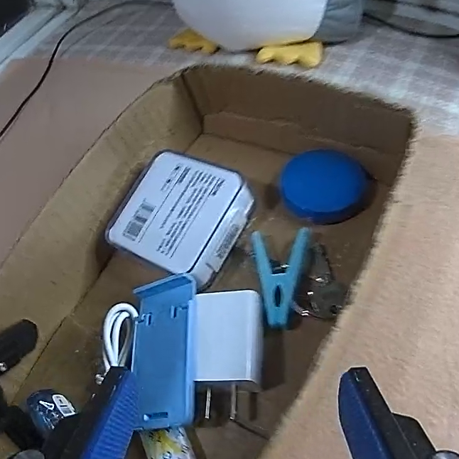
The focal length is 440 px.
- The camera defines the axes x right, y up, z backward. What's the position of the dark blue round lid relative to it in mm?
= (49, 45, -245)
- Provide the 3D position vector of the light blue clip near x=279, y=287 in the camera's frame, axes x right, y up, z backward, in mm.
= (22, -12, -225)
